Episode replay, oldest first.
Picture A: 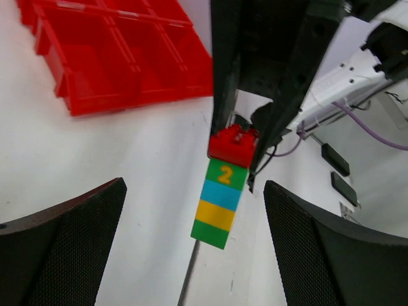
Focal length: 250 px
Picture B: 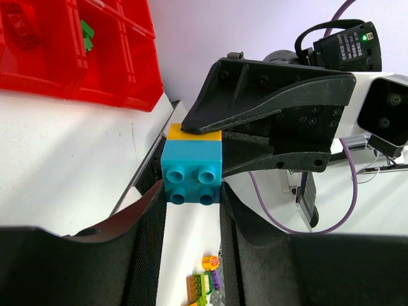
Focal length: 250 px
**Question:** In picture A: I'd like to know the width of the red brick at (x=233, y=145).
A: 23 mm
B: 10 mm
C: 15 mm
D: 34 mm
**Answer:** D

